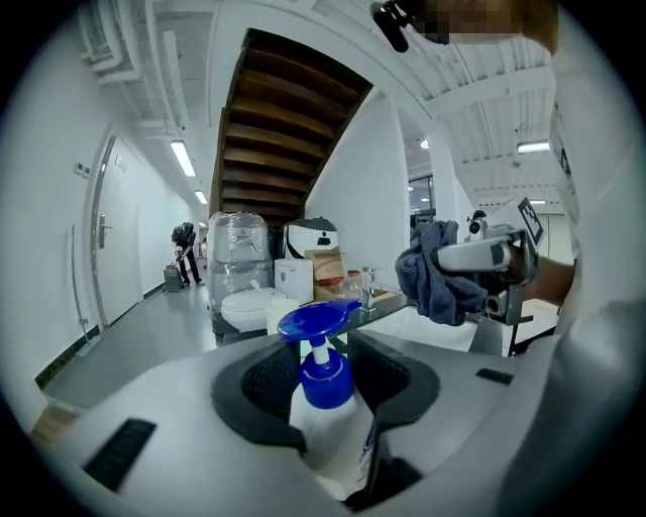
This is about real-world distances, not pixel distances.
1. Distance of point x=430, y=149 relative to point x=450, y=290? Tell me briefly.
Roughly 2.38 meters in a straight line.
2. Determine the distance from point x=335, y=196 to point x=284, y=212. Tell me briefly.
About 0.99 meters apart.
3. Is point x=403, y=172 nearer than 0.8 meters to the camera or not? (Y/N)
N
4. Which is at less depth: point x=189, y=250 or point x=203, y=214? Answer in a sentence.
Point x=189, y=250 sits closer.
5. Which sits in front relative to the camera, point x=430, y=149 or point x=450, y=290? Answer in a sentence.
Point x=450, y=290 is nearer the lens.
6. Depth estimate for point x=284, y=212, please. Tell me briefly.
2.43 meters.
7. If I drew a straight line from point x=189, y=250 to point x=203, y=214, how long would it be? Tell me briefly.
Looks like 1.46 meters.
